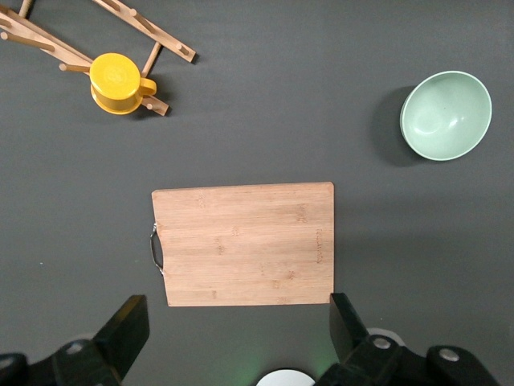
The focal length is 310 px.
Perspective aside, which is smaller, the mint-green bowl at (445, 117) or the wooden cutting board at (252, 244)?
mint-green bowl
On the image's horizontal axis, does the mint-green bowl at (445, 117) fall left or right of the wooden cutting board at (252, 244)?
right
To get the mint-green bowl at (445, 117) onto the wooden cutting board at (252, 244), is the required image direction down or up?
down
